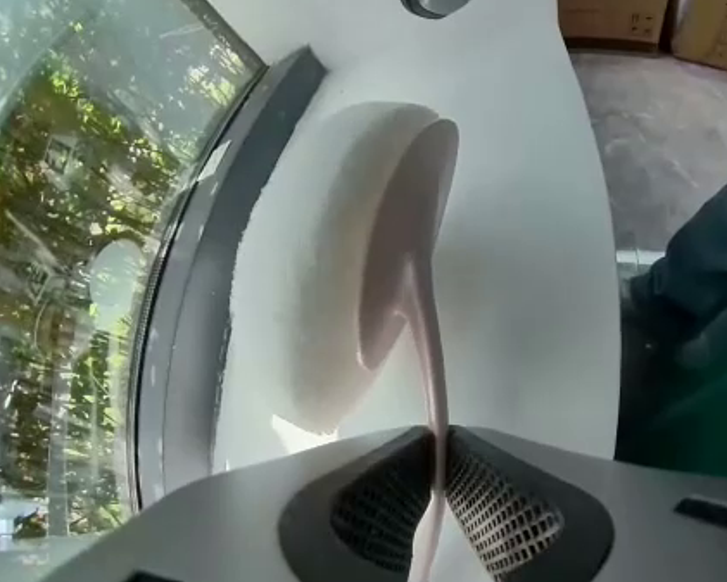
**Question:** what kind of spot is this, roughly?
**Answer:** a smooth white surface beside a window

**Question:** I'd like the distance from the camera to pixel column 358, row 92.
**Answer:** 24.5 cm or so.

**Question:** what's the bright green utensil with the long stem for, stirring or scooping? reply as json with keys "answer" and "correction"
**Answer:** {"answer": null, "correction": "the long-stemmed utensil is pale pink, not bright green, and its use isn't clear from the photo"}

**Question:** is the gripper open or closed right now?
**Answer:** it's closed, with its jaws pinched together around something thin.

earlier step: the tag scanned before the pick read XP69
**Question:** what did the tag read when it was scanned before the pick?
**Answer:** the tag read XP69.

